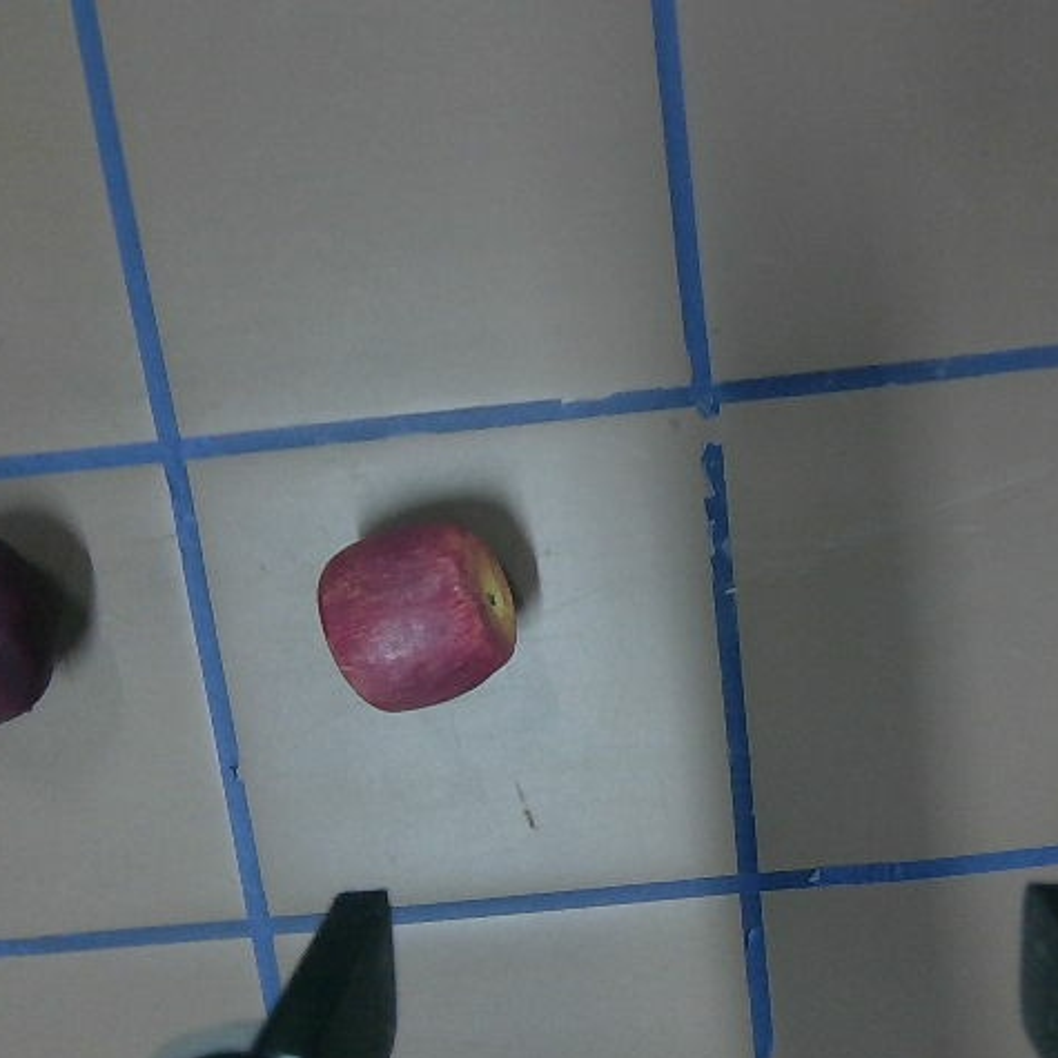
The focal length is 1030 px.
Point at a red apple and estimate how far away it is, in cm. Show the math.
Pixel: (415, 600)
Edge pixels: (328, 644), (506, 585)
Span in pixels = √((506 - 328)² + (644 - 585)²) = 188 px
Actual span ≈ 7.6 cm
Depth = focal length × actual span / span in pixels = 1030 × 7.6 / 188 = 41.6 cm
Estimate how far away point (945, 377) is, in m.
0.451
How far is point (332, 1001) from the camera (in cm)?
11.8
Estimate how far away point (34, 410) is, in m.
0.458
